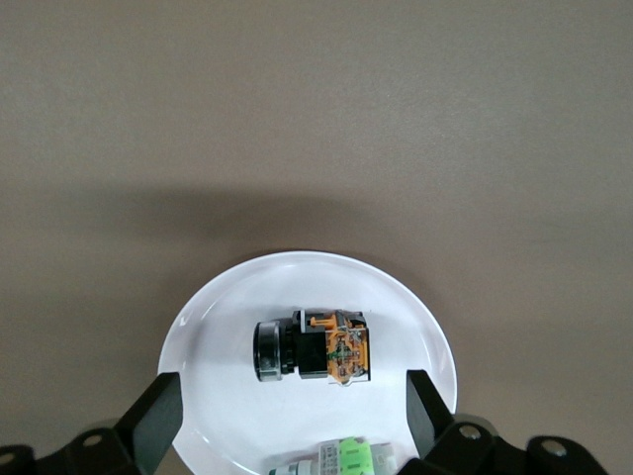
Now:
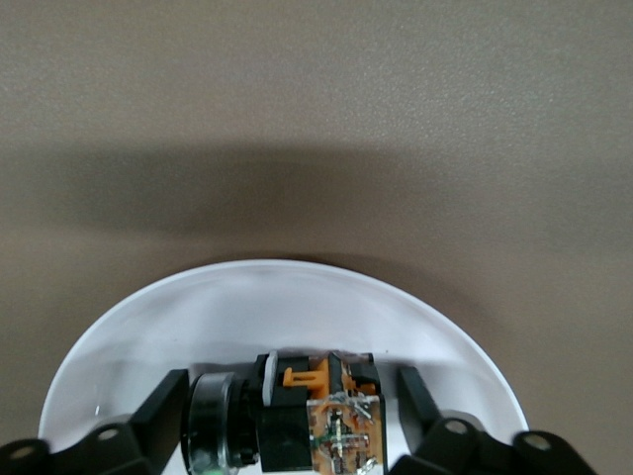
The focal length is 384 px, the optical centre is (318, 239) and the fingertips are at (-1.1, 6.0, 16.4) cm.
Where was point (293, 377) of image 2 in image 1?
[316, 321]
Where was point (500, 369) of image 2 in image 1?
[438, 321]
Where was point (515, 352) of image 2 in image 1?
[448, 313]
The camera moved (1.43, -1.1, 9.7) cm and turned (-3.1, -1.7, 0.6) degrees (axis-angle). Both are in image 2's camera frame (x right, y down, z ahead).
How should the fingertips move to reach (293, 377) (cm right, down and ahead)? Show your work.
In image 1: (316, 321)
Lens distortion: small
With the camera's turn undone = (316, 321) rotated by (3.1, 1.7, -0.6) degrees = (328, 299)
Parallax in y = 299 - 377 = -78 px
Pixels from centre = 299 - 239 = 60 px
Depth = (focal length * move down - pixels from centre * move ahead) / parallax = (384 * (-1.1) - 60 * 9.7) / (-78) = (-422.4 - 582) / (-78) = -1004.4 / (-78) = 12.9 cm
Right of the camera = (x - centre x) * depth / focal length = (293 - 318) * 12.9 / 384 = -0.8 cm
Down from the camera = (y - centre y) * depth / focal length = (377 - 239) * 12.9 / 384 = 4.6 cm
Offset = (right, down, depth) - fingertips = (-0.8, 4.6, 12.9) - (-1.1, 6.0, 16.4) = (0.3, -1.4, -3.5) cm
Between the fingers? maybe
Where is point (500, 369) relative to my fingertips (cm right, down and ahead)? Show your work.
In image 1: (438, 321)
Lens distortion: small
With the camera's turn undone = (438, 321) rotated by (3.1, 1.7, -0.6) degrees = (450, 299)
Parallax in y = 299 - 369 = -70 px
Pixels from centre = 299 - 239 = 60 px
Depth = (focal length * move down - pixels from centre * move ahead) / parallax = (384 * (-1.1) - 60 * 9.7) / (-70) = (-422.4 - 582) / (-70) = -1004.4 / (-70) = 14.3 cm
Right of the camera = (x - centre x) * depth / focal length = (500 - 318) * 14.3 / 384 = 6.8 cm
Down from the camera = (y - centre y) * depth / focal length = (369 - 239) * 14.3 / 384 = 4.8 cm
Offset = (right, down, depth) - fingertips = (6.8, 4.8, 14.3) - (-1.1, 6.0, 16.4) = (7.9, -1.2, -2.1) cm
Between the fingers? no
